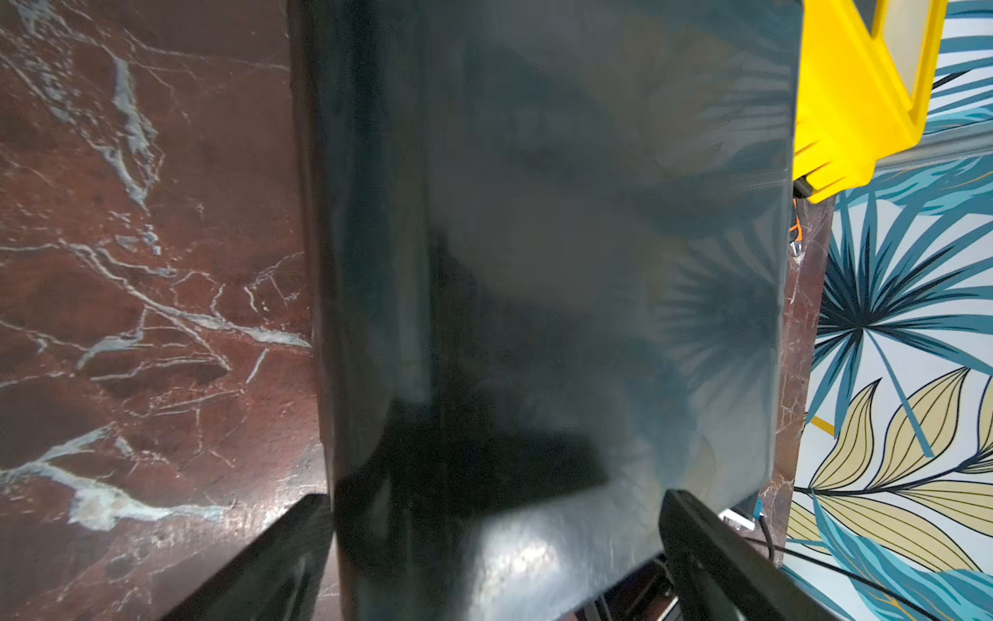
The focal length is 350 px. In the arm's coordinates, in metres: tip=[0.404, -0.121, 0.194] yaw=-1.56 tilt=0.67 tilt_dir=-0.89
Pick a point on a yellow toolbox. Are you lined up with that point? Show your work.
Yellow toolbox: at (867, 68)
Where the gripper would land, going straight down: (495, 506)
Gap right in the image ≈ 0.224 m
Gap up in the image ≈ 0.163 m
Image right, in the arm's axes = (cos(yaw), sin(yaw)) = (cos(-1.56), sin(-1.56)) = (0.011, -1.000)
Image up, in the arm's axes = (-sin(yaw), cos(yaw)) = (1.000, 0.011)
Move = gap right * image right + gap up * image up = 0.224 * (0.011, -1.000) + 0.163 * (1.000, 0.011) = (0.165, -0.222) m
New position = tip + move = (0.404, -0.121) + (0.165, -0.222) = (0.569, -0.343) m
Length of the move = sqrt(0.165^2 + (-0.222)^2) = 0.277 m
Lined up (within 0.02 m)? 0.277 >= 0.02, so no
